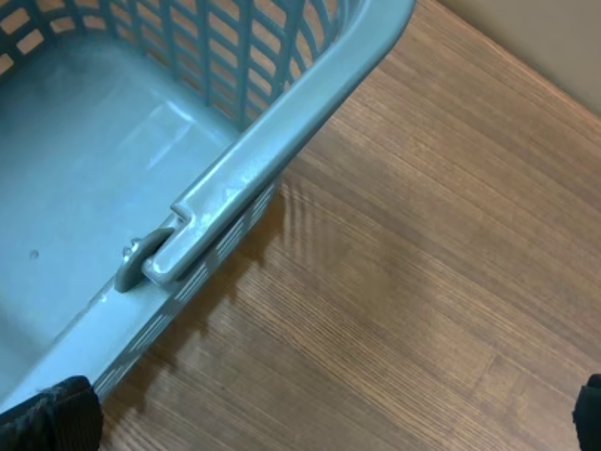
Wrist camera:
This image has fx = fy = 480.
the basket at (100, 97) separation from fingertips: 15.7 inches.
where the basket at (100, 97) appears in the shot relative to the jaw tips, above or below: Above.
